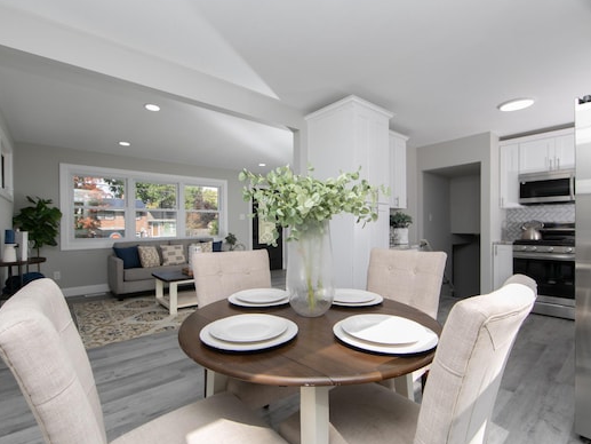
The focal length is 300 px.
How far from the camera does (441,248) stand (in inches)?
205

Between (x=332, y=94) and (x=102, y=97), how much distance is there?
239 centimetres

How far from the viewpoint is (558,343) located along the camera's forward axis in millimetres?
2911

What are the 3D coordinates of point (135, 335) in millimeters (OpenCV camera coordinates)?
(-1616, 1147, 2988)

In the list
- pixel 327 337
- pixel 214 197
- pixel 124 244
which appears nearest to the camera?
pixel 327 337

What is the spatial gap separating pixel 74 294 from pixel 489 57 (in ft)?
20.3

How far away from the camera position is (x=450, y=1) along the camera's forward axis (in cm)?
178

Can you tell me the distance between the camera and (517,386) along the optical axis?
214 centimetres

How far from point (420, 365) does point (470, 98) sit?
10.2 feet

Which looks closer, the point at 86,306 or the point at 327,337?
the point at 327,337

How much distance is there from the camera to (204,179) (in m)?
6.49

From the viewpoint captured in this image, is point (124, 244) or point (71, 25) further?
point (124, 244)

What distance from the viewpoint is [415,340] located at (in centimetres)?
96

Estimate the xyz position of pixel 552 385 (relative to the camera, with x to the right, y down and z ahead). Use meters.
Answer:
(1.81, 1.15, 2.16)

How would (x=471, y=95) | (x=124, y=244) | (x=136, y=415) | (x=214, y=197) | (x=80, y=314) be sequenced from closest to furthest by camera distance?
1. (x=136, y=415)
2. (x=471, y=95)
3. (x=80, y=314)
4. (x=124, y=244)
5. (x=214, y=197)

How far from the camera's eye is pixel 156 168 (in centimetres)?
584

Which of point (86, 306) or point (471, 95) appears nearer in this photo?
point (471, 95)

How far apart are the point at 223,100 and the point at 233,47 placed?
55cm

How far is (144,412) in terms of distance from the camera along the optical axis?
69.5 inches

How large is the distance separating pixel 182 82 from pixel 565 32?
8.99 feet

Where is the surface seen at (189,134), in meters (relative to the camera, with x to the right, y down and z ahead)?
(-1.54, -1.26, 4.36)

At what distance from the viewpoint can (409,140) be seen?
4.54 meters

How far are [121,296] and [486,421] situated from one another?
488cm
